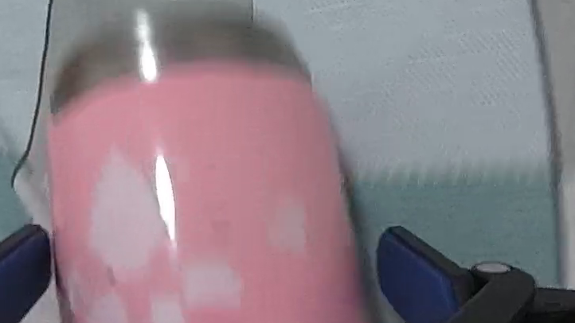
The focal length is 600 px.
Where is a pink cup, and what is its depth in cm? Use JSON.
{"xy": [208, 269], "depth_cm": 10.6}
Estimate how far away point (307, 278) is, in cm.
11.0
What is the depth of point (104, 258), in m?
0.112
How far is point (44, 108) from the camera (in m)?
0.242
